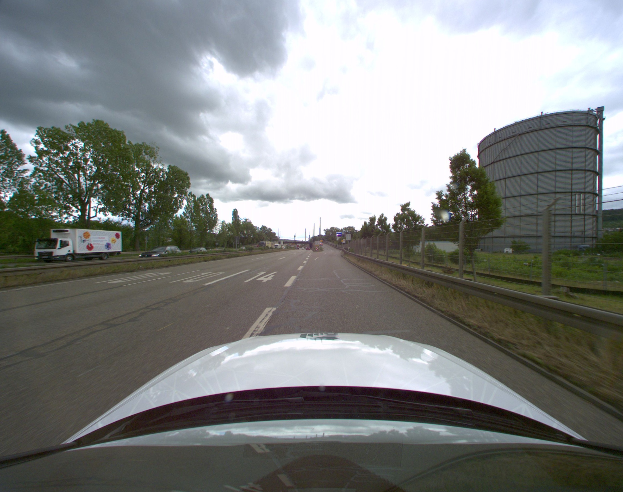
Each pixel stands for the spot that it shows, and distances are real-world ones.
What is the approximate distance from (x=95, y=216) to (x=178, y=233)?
3121 cm

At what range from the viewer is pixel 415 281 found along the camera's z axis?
793 centimetres

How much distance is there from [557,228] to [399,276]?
5908 mm

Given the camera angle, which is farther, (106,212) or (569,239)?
(106,212)

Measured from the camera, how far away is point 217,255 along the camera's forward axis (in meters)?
28.3

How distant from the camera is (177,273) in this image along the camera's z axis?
13.4m

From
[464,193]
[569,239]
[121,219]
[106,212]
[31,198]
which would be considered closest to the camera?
[569,239]

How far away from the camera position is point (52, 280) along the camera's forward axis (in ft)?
32.8

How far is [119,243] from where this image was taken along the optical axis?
31764mm

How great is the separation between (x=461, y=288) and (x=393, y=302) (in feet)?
5.12

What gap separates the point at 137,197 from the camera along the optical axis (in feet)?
155

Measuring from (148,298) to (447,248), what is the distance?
934 centimetres

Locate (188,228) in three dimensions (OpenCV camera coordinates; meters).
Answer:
(-37.55, -4.76, 68.67)

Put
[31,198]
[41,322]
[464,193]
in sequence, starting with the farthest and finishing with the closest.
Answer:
[31,198] > [464,193] > [41,322]

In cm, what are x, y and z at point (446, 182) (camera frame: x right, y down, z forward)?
(629, -294, 1120)

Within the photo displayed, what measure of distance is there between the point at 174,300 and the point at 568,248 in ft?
28.7

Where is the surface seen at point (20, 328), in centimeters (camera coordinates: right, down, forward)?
(-547, 154, 432)

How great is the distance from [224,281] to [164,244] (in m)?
70.1

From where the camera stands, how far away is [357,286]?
8314 mm

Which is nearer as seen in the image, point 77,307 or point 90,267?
point 77,307

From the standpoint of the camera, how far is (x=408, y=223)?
1792 centimetres

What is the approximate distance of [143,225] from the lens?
166 ft

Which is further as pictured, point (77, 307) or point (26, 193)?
point (26, 193)
